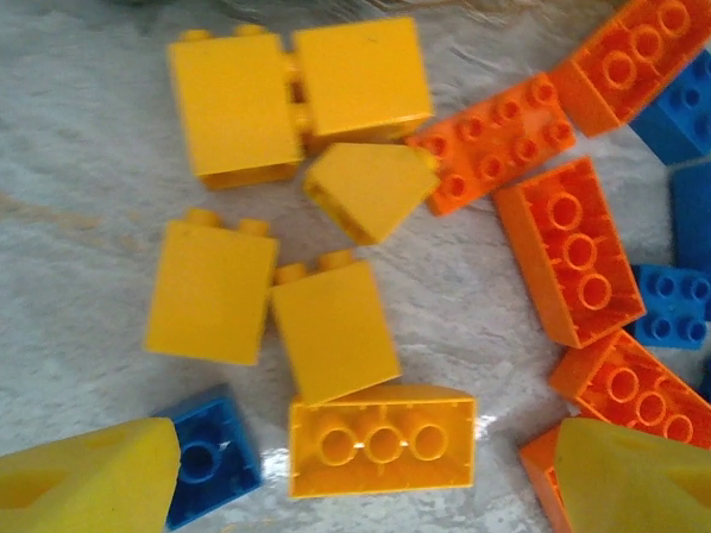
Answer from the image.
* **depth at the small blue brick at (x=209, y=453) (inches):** 5.9
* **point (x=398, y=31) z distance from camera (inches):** 5.7
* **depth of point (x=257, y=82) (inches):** 5.4
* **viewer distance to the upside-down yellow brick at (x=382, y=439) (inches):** 6.3
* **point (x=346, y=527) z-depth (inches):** 6.9
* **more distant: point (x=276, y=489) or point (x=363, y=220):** point (x=276, y=489)
